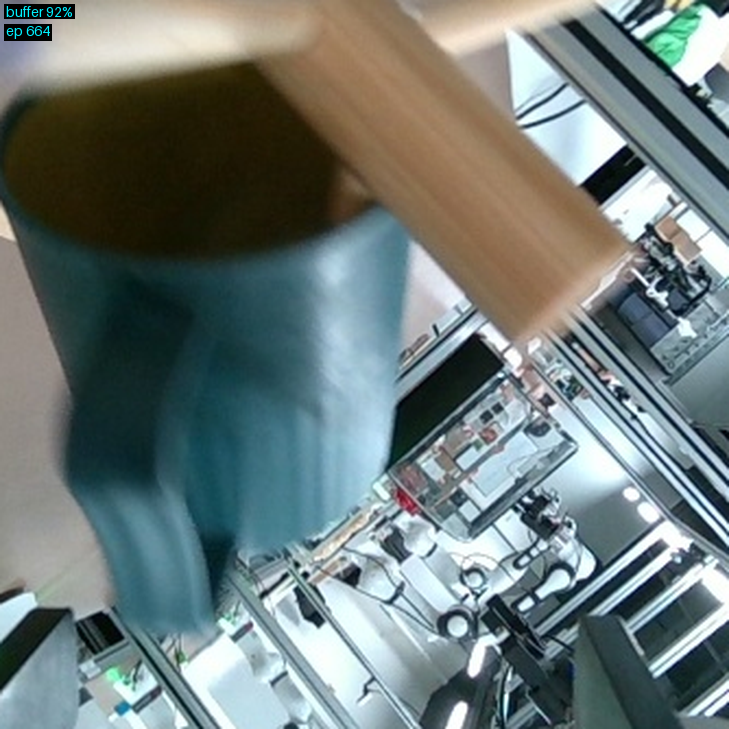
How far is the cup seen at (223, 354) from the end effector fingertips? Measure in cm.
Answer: 6.5 centimeters
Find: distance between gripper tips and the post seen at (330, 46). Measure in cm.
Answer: 11.3 centimeters
